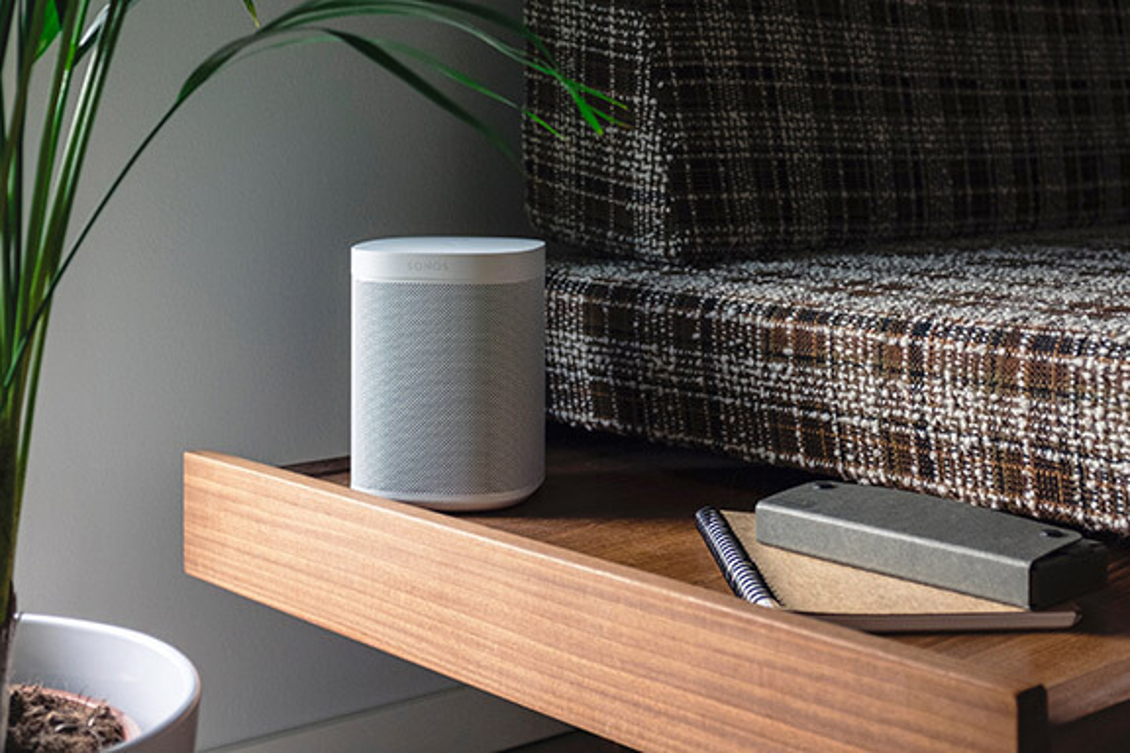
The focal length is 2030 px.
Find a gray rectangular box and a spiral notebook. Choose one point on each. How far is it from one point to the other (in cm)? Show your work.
Gray rectangular box: at (934, 544), depth ≈ 108.6 cm
Spiral notebook: at (854, 587), depth ≈ 109.8 cm
Difference across the image ≈ 4.8 cm
Depth difference = 109.8 − 108.6 = 1.2 cm
Distance = √(difference across the image² + depth difference²) = √(4.8² + 1.2²) = 4.9 cm
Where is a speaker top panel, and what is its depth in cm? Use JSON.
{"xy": [450, 259], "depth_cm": 123.9}
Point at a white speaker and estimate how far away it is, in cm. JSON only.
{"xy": [448, 371], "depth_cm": 124.7}
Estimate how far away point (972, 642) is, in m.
1.05
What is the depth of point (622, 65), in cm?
144.8
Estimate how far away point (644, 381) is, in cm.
136.5
